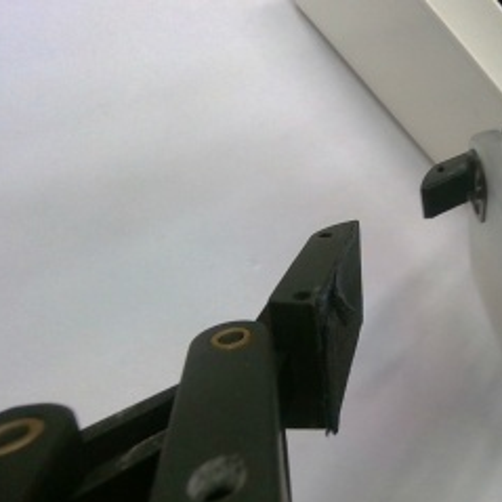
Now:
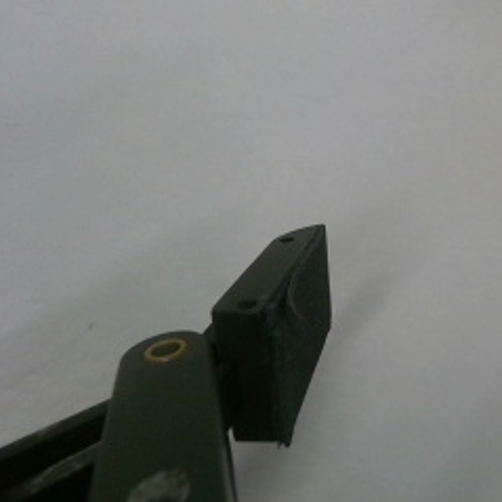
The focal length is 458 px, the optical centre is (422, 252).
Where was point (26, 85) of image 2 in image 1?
out of view
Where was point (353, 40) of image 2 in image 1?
hidden
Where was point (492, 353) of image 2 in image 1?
out of view
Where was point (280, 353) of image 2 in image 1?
on the gripper
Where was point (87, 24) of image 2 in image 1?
[8, 365]
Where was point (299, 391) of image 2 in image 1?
on the gripper
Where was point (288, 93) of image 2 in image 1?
hidden
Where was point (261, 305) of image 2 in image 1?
on the gripper
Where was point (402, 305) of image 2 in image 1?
out of view
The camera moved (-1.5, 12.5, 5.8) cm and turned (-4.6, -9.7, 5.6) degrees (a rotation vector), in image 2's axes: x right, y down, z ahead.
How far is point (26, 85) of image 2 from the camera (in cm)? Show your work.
In image 1: out of view, so can't triangulate
Depth ≈ 14.1 cm
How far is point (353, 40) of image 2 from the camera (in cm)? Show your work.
In image 1: hidden, so can't triangulate
Depth ≈ 20.4 cm
